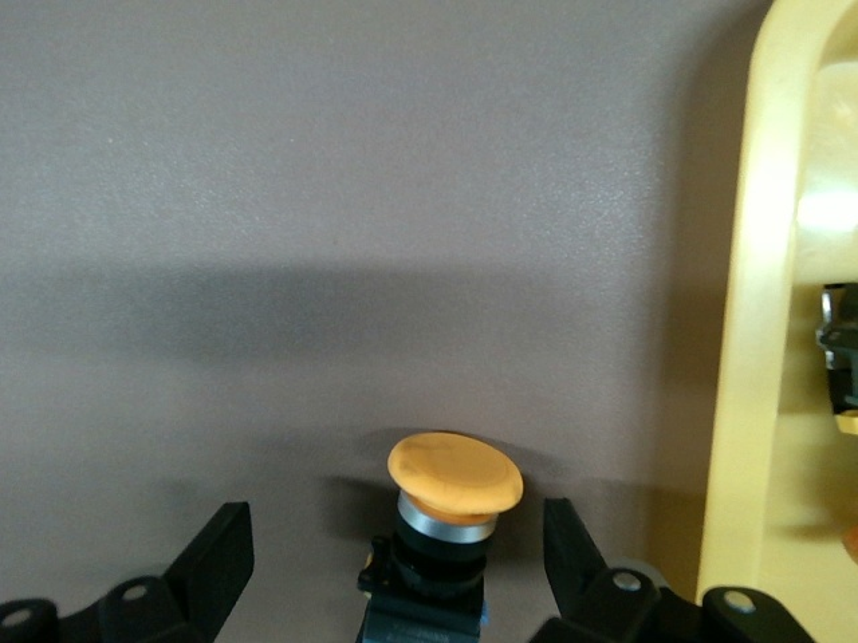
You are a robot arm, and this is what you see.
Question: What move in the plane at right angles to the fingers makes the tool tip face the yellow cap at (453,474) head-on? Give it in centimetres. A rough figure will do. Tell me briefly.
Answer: You'd go 2 centimeters to the right and 2 centimeters up.

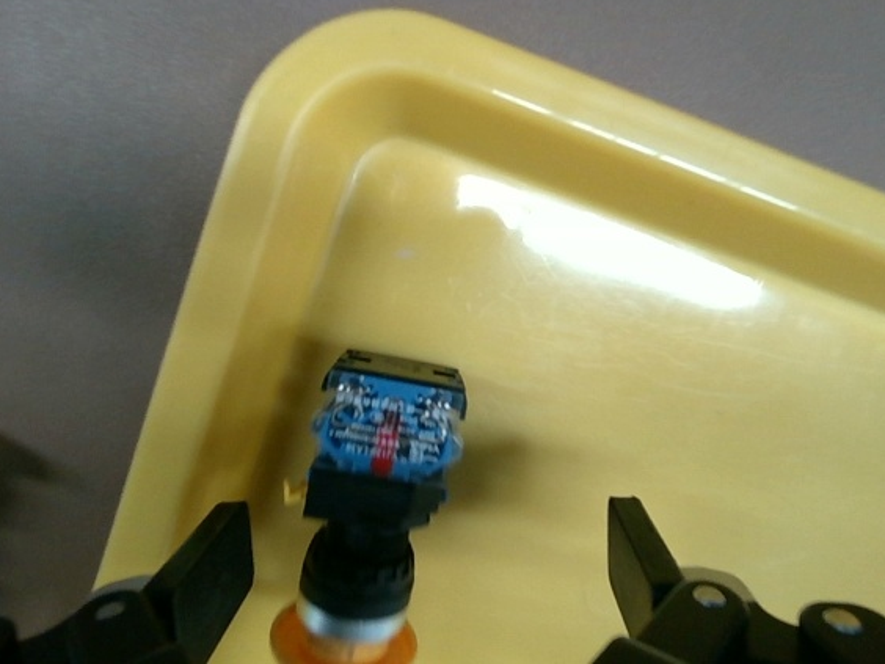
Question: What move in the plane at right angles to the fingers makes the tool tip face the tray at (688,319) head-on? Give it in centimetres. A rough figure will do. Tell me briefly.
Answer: You'd go 7 centimeters to the right and 5 centimeters up.

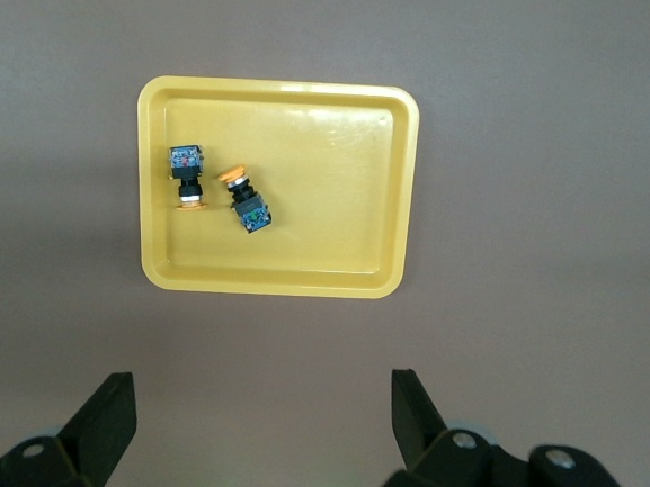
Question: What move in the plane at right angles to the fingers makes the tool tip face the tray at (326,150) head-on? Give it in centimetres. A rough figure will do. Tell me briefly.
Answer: You'd go 6 centimeters to the right and 10 centimeters up.

